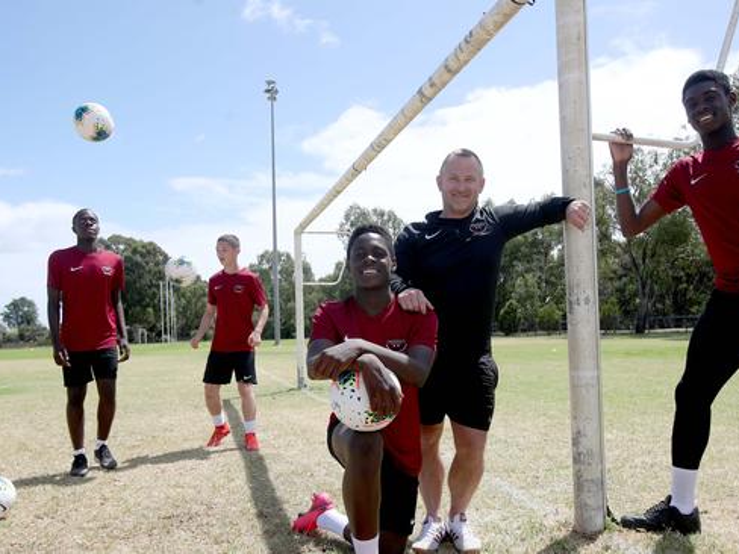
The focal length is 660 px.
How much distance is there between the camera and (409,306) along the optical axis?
10.2ft

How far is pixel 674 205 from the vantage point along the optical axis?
3810 millimetres

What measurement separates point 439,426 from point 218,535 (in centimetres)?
146

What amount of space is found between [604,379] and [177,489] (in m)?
9.29

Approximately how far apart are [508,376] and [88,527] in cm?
1082

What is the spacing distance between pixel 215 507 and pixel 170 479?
42.7 inches

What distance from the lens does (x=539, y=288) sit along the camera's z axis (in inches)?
2497

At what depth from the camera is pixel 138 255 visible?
77.9m

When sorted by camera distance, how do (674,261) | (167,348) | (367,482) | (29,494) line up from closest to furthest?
(367,482) < (29,494) < (167,348) < (674,261)

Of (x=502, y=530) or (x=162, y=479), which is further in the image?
(x=162, y=479)

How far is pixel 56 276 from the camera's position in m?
5.89

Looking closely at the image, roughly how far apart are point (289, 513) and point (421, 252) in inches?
75.3

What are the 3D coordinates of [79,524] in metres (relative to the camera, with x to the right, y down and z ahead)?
(-1.85, 1.58, 4.19)

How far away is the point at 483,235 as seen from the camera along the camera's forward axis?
3629 millimetres

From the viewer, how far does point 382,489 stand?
3.09 metres

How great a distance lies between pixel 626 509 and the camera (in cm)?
412

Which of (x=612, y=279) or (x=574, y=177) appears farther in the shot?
(x=612, y=279)

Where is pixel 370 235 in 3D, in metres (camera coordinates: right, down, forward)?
(0.00, -0.20, 3.20)

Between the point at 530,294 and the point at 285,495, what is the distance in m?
58.3

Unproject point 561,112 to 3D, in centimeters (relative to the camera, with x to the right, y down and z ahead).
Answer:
(105, -90, 367)

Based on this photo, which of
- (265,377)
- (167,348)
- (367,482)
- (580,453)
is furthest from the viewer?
(167,348)

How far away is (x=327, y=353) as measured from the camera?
2.74 metres

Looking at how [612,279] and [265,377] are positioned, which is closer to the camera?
[265,377]
